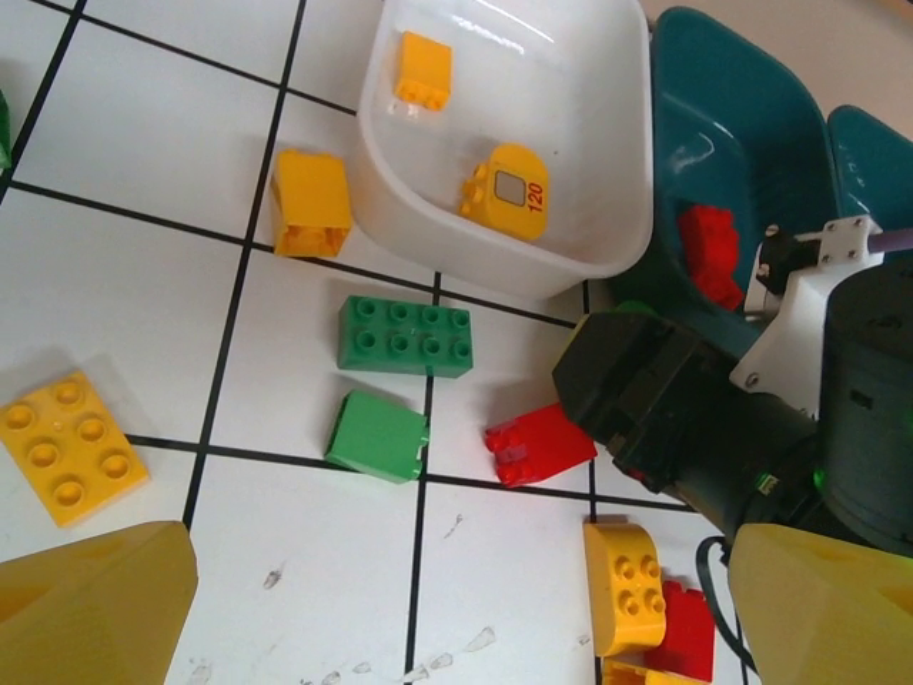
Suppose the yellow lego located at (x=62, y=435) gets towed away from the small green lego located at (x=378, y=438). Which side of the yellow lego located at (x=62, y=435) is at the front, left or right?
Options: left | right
left
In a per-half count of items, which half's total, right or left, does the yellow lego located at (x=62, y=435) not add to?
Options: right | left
right
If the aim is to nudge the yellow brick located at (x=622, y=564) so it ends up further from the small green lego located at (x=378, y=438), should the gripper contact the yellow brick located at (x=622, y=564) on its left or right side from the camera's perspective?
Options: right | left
left
